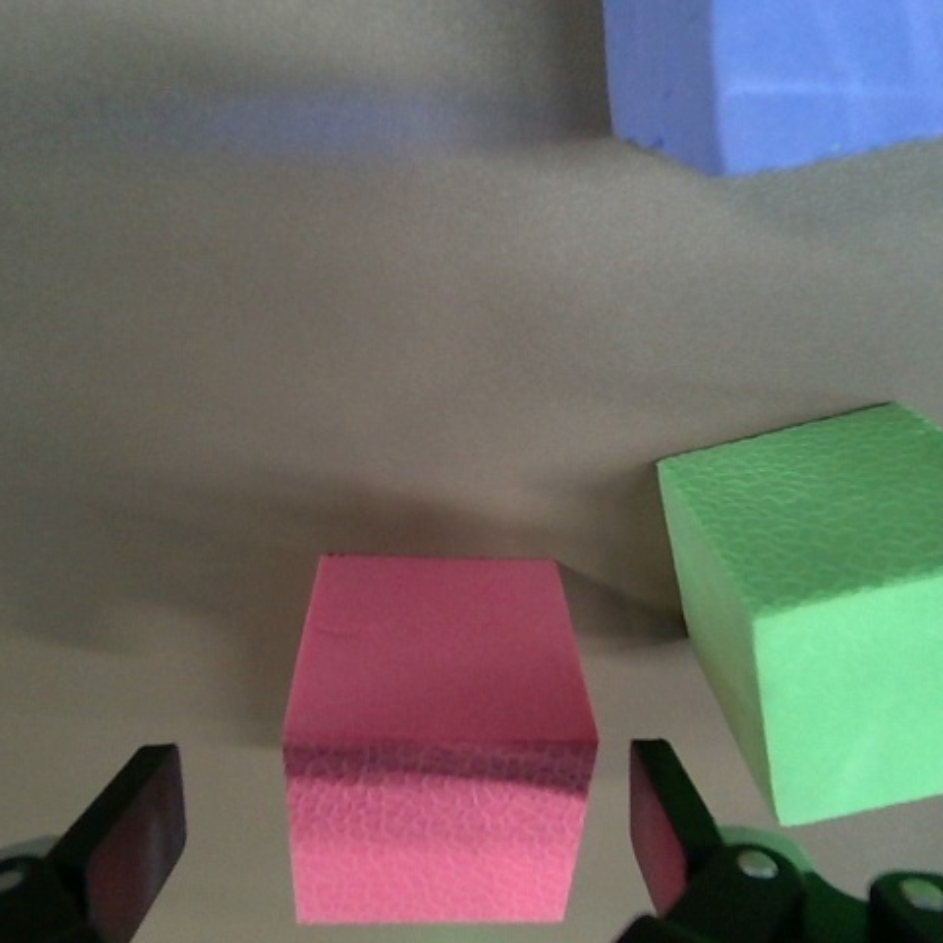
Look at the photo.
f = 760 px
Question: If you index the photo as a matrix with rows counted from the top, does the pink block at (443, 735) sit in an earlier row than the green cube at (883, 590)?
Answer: no

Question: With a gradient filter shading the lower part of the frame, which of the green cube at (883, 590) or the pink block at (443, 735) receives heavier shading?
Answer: the pink block

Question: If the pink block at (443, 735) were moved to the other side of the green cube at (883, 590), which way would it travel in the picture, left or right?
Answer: right

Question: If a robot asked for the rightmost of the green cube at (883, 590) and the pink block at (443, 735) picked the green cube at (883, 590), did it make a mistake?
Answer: no

